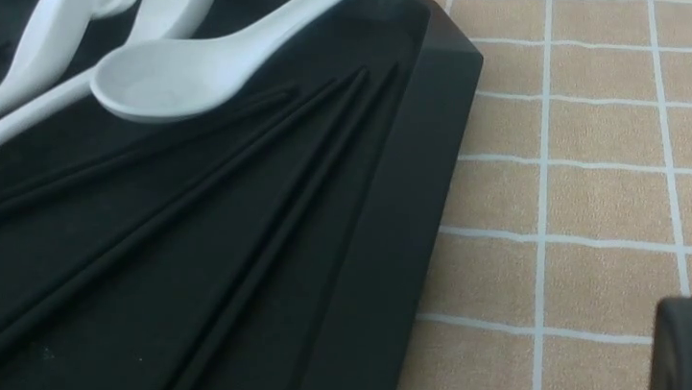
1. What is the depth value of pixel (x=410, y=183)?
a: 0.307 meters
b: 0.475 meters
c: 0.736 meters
a
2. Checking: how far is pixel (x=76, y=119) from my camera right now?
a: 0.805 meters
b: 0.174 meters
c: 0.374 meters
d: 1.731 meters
c
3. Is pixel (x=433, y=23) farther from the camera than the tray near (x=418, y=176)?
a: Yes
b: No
a
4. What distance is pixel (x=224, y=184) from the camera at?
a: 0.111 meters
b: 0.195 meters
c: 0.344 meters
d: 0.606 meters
c
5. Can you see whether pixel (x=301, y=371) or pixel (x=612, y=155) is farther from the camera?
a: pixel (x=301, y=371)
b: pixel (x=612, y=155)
b
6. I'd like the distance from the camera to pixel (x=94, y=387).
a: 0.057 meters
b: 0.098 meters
b
